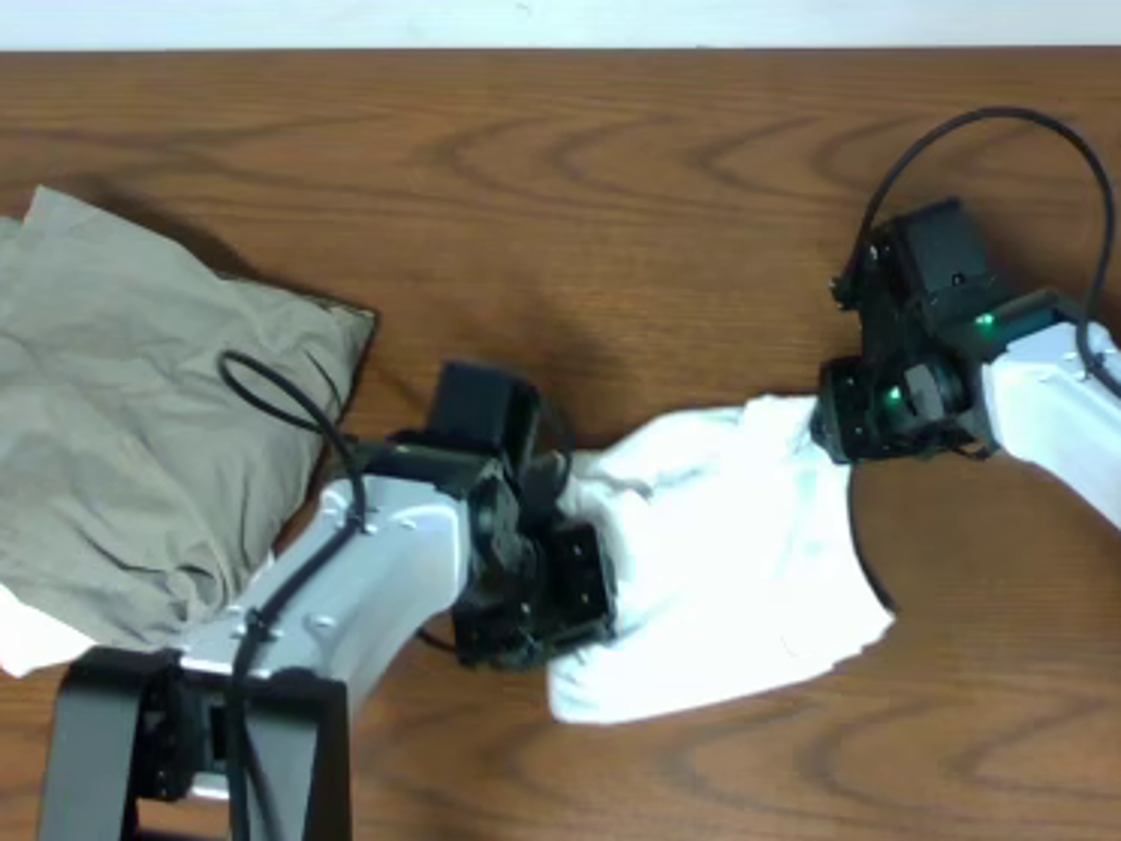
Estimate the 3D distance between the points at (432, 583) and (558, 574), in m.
0.193
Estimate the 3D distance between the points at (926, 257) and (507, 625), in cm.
31.3
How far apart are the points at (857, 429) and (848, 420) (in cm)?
0.8
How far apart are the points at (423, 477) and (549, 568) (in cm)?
16.3
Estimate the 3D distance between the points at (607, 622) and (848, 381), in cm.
21.9
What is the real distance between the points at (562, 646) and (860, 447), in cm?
22.4
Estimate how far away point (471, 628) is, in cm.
83.0
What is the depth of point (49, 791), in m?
0.459
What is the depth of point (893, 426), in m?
0.859
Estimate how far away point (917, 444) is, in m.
0.884
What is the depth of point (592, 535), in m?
0.822
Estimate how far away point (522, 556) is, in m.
0.768
